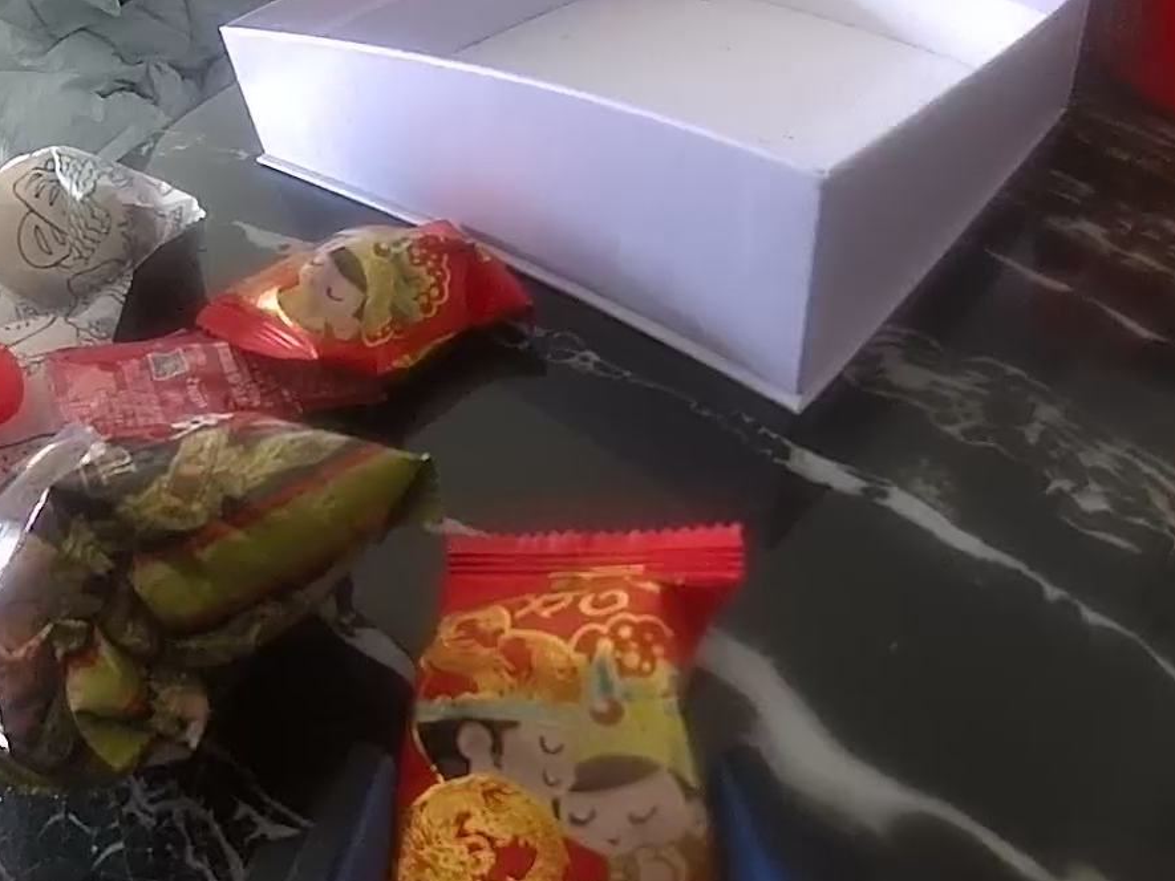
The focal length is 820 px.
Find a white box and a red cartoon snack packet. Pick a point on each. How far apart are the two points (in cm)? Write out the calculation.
White box: at (730, 89), depth: about 25.0 cm
Red cartoon snack packet: at (554, 839), depth: about 10.4 cm
Gap in the image plane: about 21.3 cm
Depth gap = 25.0 - 10.4 = 14.6 cm
Straight-line distance = sqrt(gap in the image plane^2 + depth gap^2) = sqrt(21.3^2 + 14.6^2) = 25.8 cm
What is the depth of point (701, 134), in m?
0.133
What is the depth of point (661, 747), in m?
0.109
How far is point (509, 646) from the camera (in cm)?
11.9
